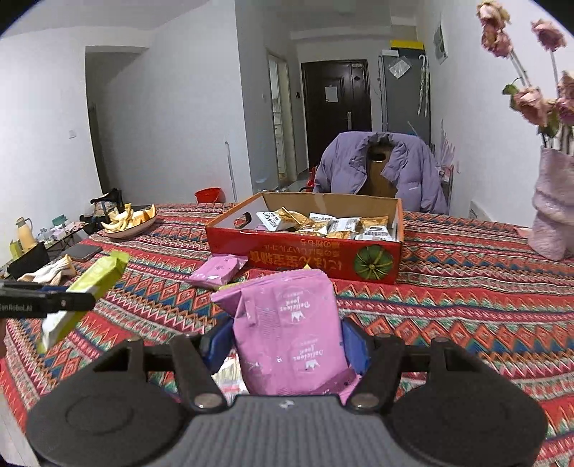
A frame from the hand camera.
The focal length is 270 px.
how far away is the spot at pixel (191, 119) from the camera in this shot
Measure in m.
2.731 m.
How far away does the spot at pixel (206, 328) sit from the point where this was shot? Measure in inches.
12.9 in.
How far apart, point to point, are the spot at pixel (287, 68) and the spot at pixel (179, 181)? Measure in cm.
249.9 cm.
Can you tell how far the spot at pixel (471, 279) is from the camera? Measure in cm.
36.0 cm.
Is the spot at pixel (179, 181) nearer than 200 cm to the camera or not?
No.
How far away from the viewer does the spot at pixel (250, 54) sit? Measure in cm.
240.2 cm.
